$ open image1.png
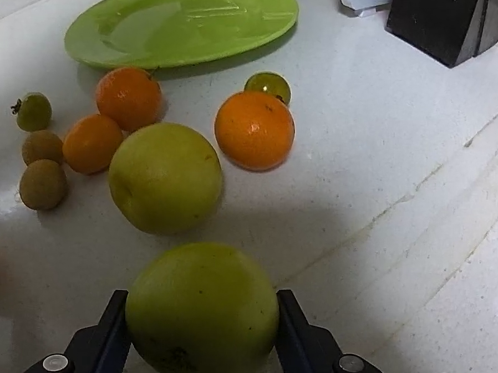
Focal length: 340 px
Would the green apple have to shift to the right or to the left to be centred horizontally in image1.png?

Right.

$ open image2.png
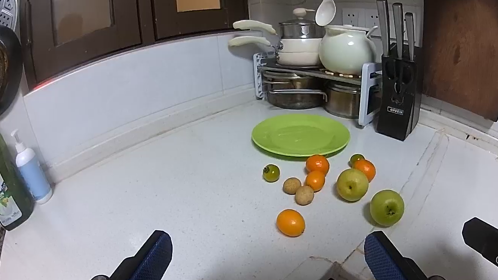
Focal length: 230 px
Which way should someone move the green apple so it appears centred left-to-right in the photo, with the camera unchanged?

Left.

